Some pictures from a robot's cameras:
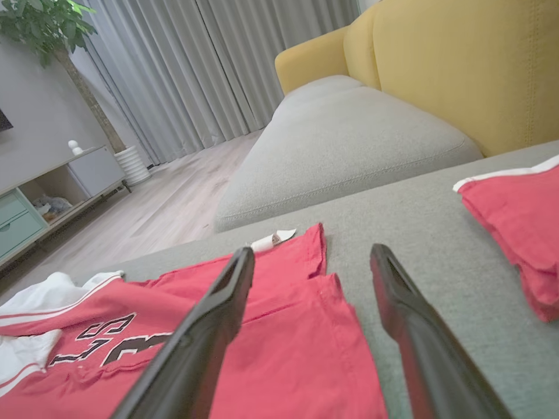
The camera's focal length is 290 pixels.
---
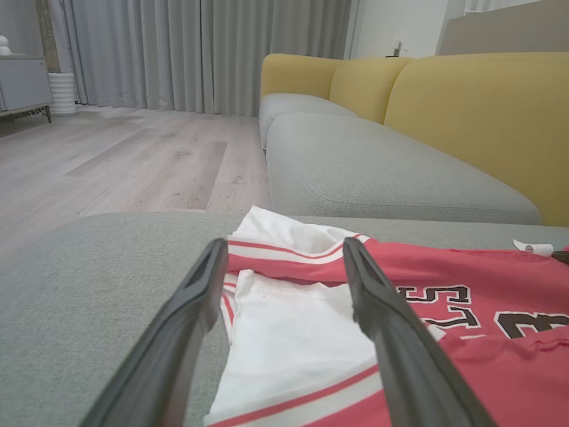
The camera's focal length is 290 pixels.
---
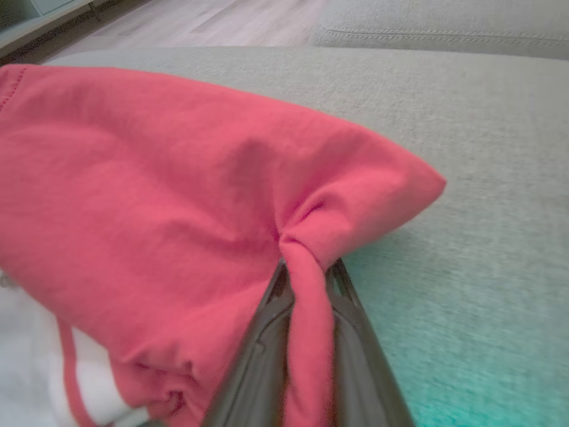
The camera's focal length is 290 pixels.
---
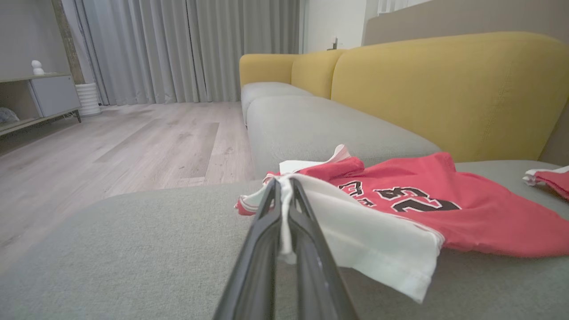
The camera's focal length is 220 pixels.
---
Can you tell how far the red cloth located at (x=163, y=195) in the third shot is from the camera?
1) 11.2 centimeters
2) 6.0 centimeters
1)
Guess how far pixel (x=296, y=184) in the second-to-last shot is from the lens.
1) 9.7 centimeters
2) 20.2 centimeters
1)
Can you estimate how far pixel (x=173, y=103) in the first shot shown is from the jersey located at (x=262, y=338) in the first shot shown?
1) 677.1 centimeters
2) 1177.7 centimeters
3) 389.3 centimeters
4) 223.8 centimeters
3)
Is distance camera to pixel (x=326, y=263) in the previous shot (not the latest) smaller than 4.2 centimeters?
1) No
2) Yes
1)
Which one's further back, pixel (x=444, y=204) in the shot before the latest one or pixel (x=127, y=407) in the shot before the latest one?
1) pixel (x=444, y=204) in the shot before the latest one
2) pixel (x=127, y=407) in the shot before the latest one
1)
